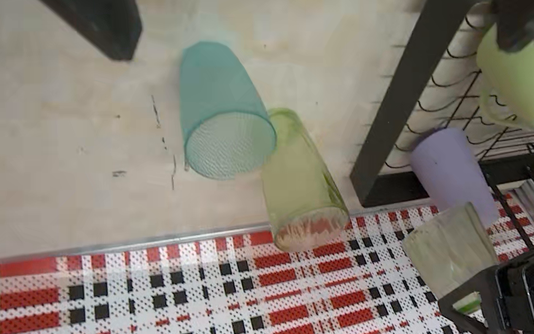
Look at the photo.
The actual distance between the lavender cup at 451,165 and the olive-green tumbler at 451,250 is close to 184 mm.
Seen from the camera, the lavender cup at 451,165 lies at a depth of 492 mm.
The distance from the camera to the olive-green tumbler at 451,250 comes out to 342 mm.
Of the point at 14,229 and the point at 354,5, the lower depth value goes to the point at 354,5.
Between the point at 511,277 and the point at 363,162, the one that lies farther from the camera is the point at 363,162.
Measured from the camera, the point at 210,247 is 664 mm away.
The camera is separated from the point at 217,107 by 305 mm.
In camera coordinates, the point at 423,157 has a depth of 521 mm.
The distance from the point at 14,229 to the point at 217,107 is 350 mm.
